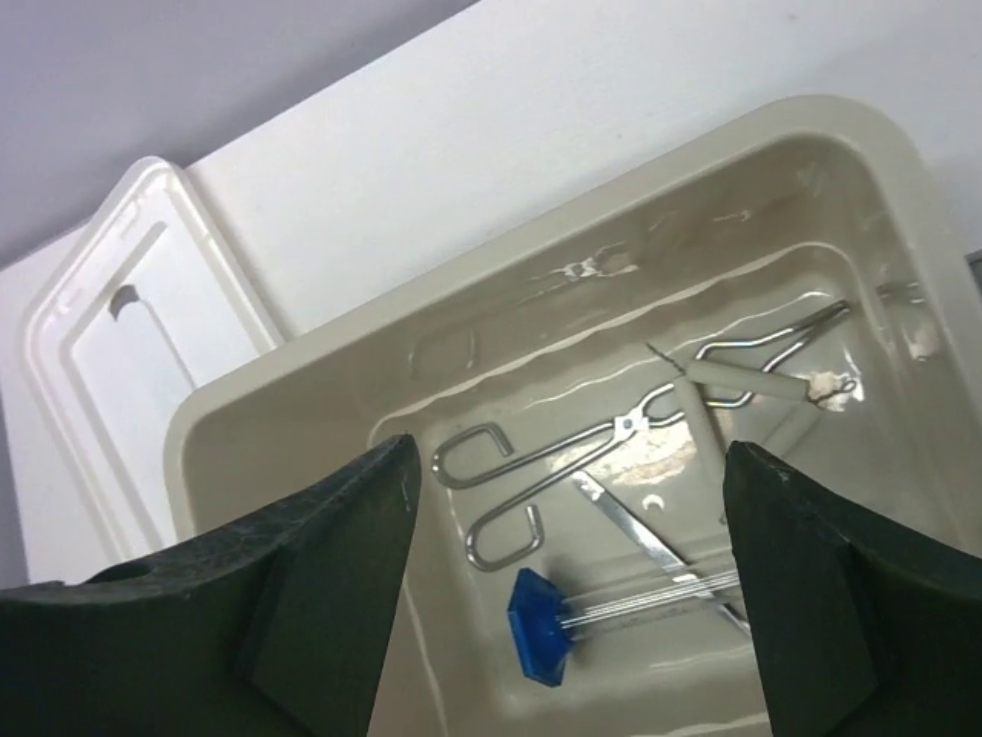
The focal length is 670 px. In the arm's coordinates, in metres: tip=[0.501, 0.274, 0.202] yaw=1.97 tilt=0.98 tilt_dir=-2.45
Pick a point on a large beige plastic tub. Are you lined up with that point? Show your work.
Large beige plastic tub: pixel (780, 218)
Going straight down, the gripper lands at: (727, 422)
Error right in the image ≈ 0.035 m
Error up in the image ≈ 0.076 m
Image right, in the arm's axes = (cos(yaw), sin(yaw)) = (cos(1.97), sin(1.97)) = (-0.389, 0.921)
Image up, in the arm's axes = (-sin(yaw), cos(yaw)) = (-0.921, -0.389)
Move = error right · image right + error up · image up = 0.035 · (-0.389, 0.921) + 0.076 · (-0.921, -0.389) = (-0.084, 0.003) m
Target = tip + move = (0.501, 0.274) + (-0.084, 0.003) = (0.417, 0.277) m
Distance to move = √((-0.084)² + 0.003²) = 0.084 m
Lined up (within 0.02 m)? 0.084 ≥ 0.02, so no
